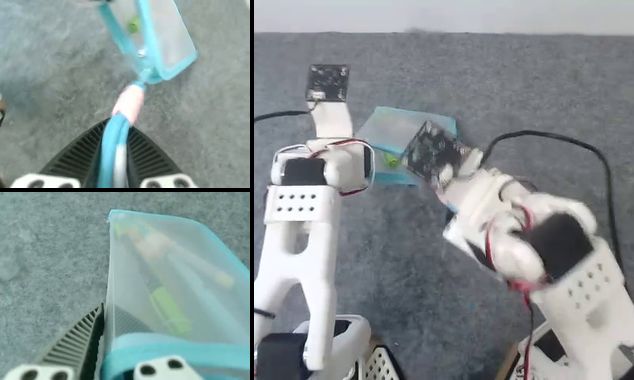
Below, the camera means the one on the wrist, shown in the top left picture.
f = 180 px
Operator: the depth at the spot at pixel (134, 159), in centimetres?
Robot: 9.4 cm
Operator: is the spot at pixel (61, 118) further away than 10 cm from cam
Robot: yes
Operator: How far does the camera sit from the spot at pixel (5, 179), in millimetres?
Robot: 249 mm
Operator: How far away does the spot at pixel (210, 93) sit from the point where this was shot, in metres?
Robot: 0.323 m
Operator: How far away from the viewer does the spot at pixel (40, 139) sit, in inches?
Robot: 10.3 in
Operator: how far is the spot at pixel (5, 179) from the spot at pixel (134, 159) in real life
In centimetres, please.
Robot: 25.1 cm
